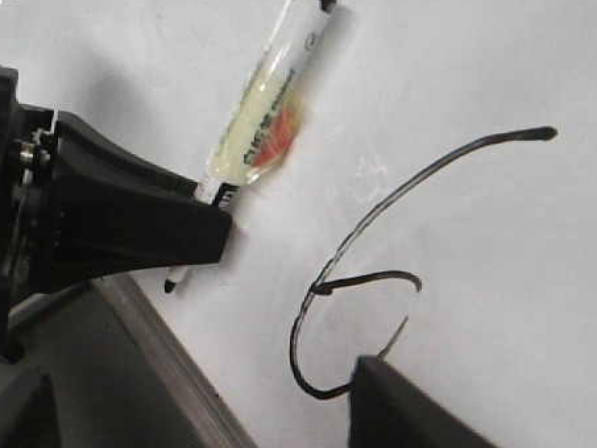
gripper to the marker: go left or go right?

right

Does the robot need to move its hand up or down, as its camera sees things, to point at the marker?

up

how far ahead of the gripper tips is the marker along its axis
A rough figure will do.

about 14 cm

